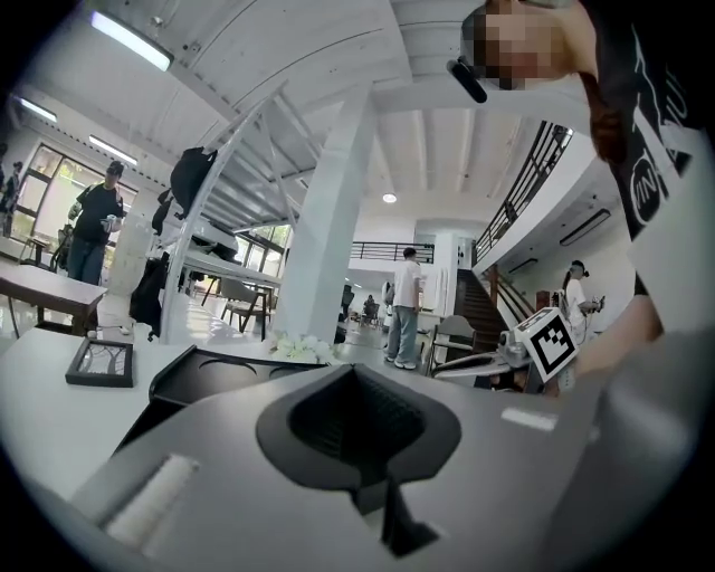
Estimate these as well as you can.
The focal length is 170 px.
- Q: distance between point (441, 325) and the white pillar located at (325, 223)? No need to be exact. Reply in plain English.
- approx 2.0 metres
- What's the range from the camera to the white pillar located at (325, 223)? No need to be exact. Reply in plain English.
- Close to 0.7 metres.
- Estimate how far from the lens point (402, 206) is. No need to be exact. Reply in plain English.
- It's 6.2 metres away.
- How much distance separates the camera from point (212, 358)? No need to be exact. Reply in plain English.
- Its depth is about 0.2 metres.
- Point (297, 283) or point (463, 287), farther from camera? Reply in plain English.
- Point (463, 287) sits farther back.
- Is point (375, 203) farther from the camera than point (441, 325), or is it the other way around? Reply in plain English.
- The farther one is point (375, 203).
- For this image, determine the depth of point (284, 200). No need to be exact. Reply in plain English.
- 0.8 metres, roughly.
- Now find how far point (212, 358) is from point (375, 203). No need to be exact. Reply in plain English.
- My estimate is 7.3 metres.
